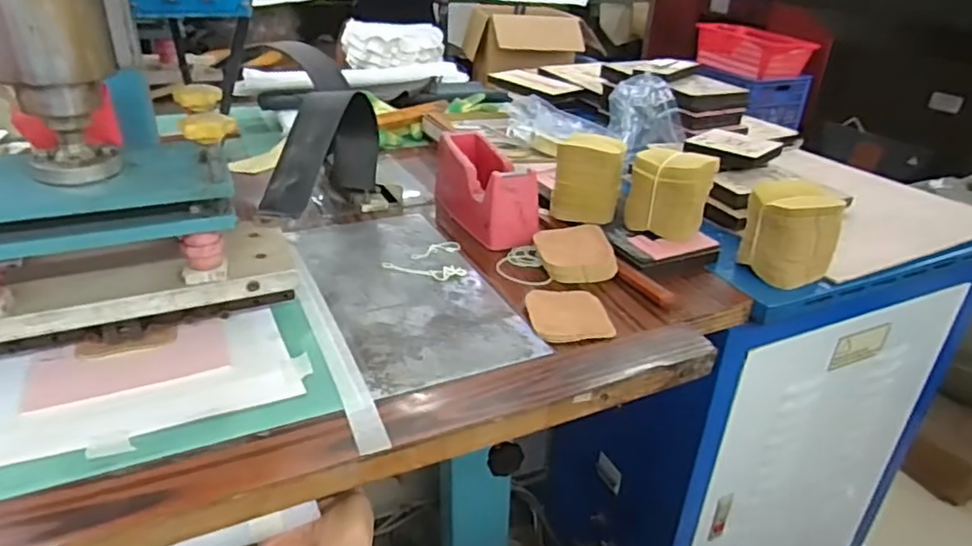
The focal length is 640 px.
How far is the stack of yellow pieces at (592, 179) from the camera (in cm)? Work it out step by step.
Edges: (592, 133), (580, 224)
Actual span ≈ 11.5 cm
Span in pixels = √((592 - 580)² + (224 - 133)²) = 92 px
Depth = focal length · actual span / span in pixels = 640 · 11.5 / 92 = 80.0 cm
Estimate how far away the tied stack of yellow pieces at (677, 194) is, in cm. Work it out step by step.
Edges: (681, 150), (660, 238)
Actual span ≈ 10.9 cm
Span in pixels = √((681 - 660)² + (238 - 150)²) = 90 px
Depth = focal length · actual span / span in pixels = 640 · 10.9 / 90 = 77.5 cm
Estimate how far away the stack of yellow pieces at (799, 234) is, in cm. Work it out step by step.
Edges: (804, 179), (776, 288)
Actual span ≈ 13.0 cm
Span in pixels = √((804 - 776)² + (288 - 179)²) = 113 px
Depth = focal length · actual span / span in pixels = 640 · 13.0 / 113 = 73.6 cm
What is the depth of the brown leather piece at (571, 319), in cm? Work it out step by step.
Edges: (527, 316), (609, 316)
Actual span ≈ 8.4 cm
Span in pixels = 609 - 527 = 82 px
Depth = focal length · actual span / span in pixels = 640 · 8.4 / 82 = 65.6 cm
